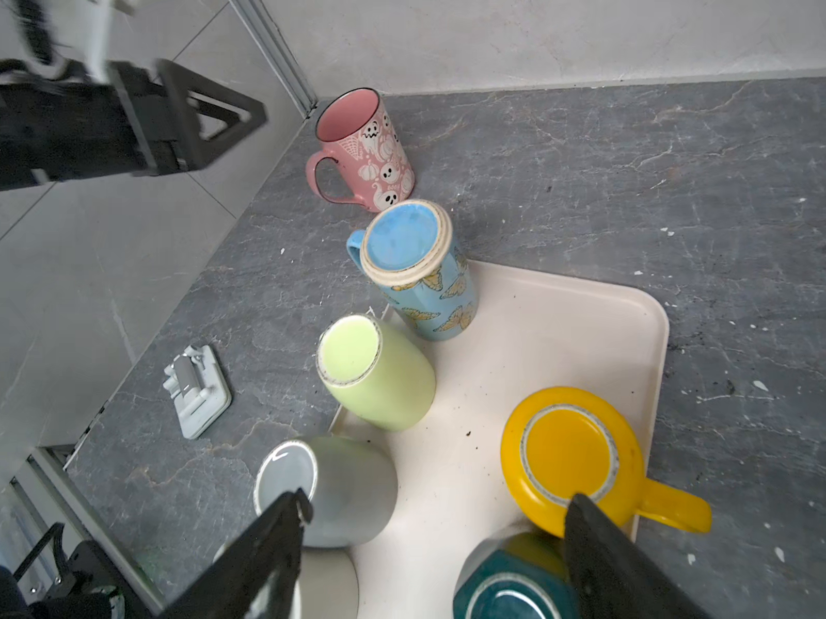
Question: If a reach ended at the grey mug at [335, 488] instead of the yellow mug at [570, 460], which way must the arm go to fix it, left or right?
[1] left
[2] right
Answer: [2]

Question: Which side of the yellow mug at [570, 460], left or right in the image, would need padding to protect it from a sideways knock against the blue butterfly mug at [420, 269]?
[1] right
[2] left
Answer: [2]

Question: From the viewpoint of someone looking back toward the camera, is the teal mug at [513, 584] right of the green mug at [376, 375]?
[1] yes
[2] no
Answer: [2]

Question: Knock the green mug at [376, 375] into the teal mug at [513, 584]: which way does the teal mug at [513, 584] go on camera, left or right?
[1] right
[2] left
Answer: [1]

